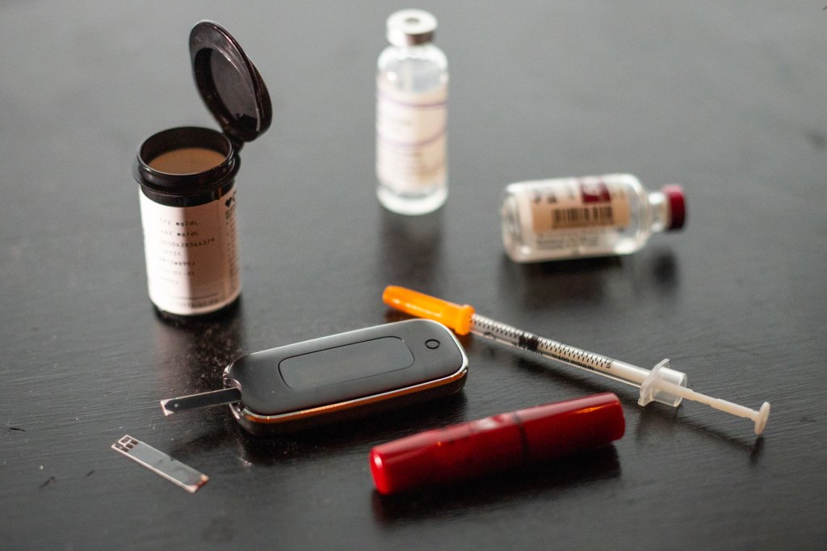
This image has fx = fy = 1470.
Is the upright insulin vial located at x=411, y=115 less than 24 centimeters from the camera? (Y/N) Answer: N
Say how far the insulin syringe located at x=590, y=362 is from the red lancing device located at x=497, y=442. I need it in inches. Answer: That's roughly 2.4 inches.
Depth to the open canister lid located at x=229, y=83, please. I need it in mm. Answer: 486 millimeters, roughly.
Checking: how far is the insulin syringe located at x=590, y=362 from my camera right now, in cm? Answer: The depth is 47.8 centimeters.
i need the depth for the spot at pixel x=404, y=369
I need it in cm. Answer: Roughly 45.5 centimeters from the viewpoint.
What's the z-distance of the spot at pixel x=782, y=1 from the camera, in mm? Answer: 707 millimeters.
